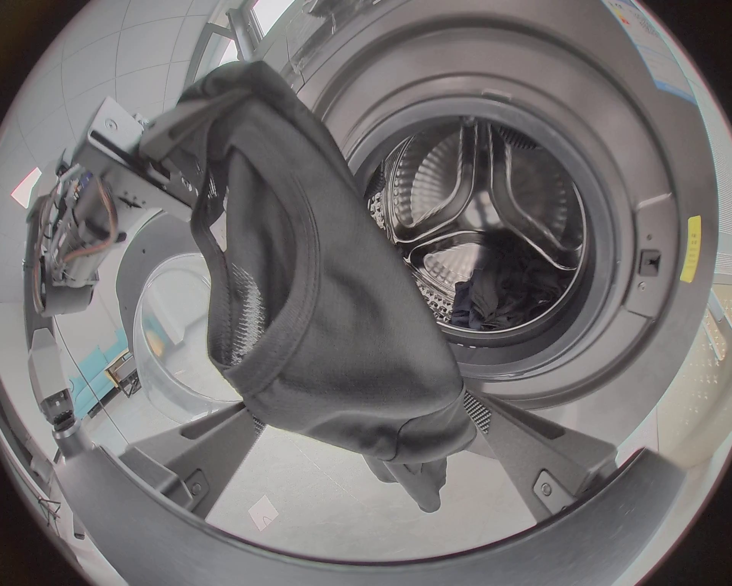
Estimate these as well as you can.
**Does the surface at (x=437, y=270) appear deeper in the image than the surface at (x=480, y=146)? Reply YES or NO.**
YES

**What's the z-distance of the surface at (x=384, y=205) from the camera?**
Roughly 0.516 metres.

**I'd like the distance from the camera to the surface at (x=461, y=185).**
It's 0.368 metres away.

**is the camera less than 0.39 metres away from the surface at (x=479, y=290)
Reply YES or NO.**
YES

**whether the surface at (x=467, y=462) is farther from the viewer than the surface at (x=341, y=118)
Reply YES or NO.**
YES

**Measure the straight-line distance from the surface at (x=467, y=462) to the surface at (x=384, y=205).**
It comes to 0.684 metres.

